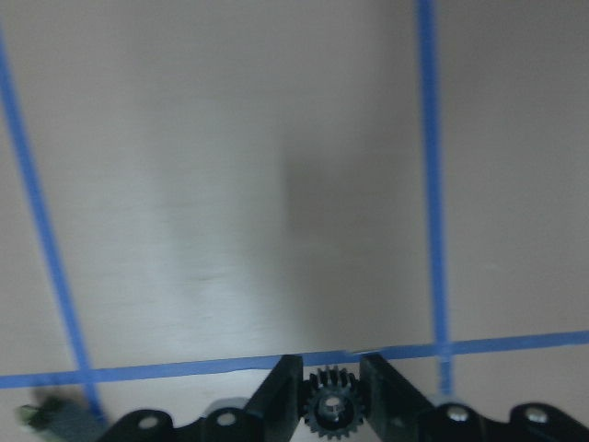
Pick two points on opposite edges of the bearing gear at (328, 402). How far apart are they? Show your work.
Actual size ≈ 1.8 cm
Edge pixels: (306, 402), (361, 402)
Size in pixels = 361 - 306 = 55 px
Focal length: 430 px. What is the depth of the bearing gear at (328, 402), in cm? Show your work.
Depth = focal length × actual size / size in pixels = 430 × 1.8 / 55 = 14.1 cm
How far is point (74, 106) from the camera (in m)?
0.25
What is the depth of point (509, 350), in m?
0.30
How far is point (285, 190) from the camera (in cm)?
26.3
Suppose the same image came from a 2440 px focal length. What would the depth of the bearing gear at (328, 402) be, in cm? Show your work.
Depth = focal length × actual size / size in pixels = 2440 × 1.8 / 55 = 79.9 cm
